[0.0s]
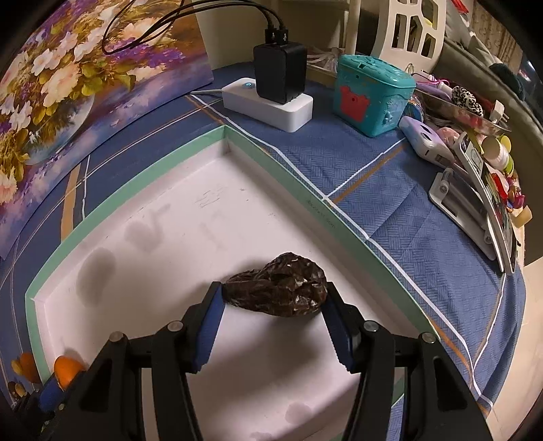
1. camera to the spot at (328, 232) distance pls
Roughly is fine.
around 0.13 meters
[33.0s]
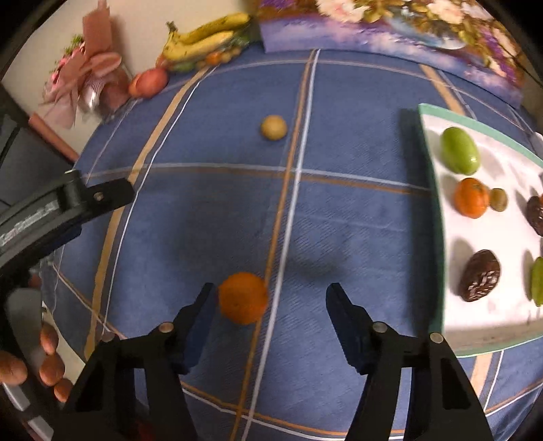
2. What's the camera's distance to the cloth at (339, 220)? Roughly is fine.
around 0.16 meters
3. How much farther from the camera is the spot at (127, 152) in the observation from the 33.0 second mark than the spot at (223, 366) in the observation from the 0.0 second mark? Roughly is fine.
0.17 meters
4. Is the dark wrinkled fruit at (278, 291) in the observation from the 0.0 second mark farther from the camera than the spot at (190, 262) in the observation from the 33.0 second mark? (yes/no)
no
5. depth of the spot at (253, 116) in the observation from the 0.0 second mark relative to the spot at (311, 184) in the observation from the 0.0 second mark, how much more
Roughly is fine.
around 0.05 meters
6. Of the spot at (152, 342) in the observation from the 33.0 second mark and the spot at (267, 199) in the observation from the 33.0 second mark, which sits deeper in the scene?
the spot at (267, 199) in the observation from the 33.0 second mark
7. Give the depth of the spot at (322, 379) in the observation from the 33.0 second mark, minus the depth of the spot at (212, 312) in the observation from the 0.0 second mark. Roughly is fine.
0.03 meters
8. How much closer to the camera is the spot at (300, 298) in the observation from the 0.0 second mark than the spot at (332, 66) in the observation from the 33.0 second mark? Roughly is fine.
0.13 meters
